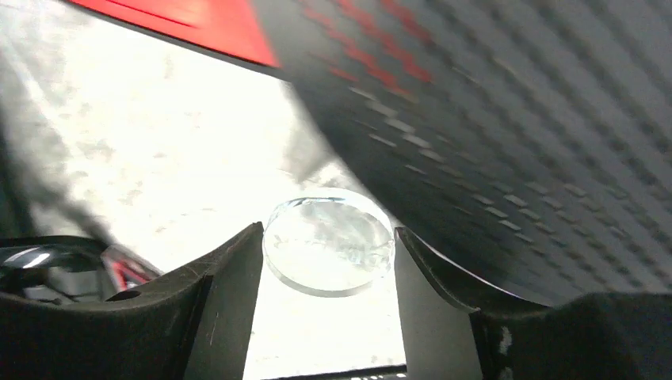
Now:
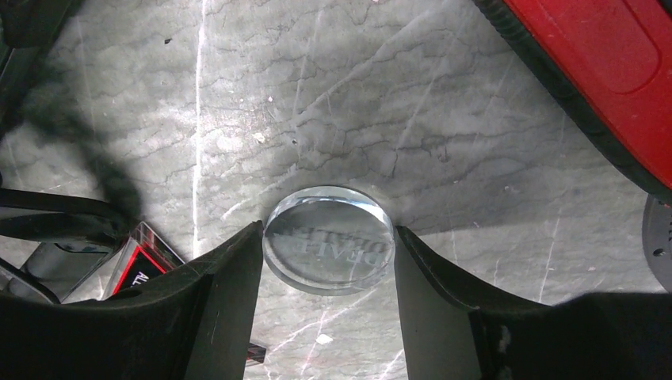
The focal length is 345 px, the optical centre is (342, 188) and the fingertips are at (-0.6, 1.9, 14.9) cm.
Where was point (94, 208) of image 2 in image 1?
[77, 242]
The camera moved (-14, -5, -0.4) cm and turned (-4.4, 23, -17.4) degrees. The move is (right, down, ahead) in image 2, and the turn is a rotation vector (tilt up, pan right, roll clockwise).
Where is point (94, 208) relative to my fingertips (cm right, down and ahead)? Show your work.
Same point in image 1: (77, 242)
Lens distortion: small
Corrected for the turn = (77, 242) rotated by (4.4, -23, 17.4) degrees = (-270, 78)
Parallax in x = -270 − 94 = -364 px
Pixels from centre = -270 − 342 = -612 px
Depth = (focal length × move right − pixels from centre × move ahead) / parallax = (345 × (-14) − (-612) × (-0.4)) / (-364) = (-4830 − 244.8) / (-364) = -5074.8 / (-364) = 13.9 cm
Right of the camera = (x − centre x) × depth / focal length = (94 − 342) × 13.9 / 345 = -10.0 cm
Down from the camera = (y − centre y) × depth / focal length = (208 − 188) × 13.9 / 345 = 0.8 cm
Offset = (right, down, depth) − fingertips = (-10.0, 0.8, 13.9) − (-0.6, 1.9, 14.9) = (-9.4, -1.1, -1.0) cm
Between the fingers? no
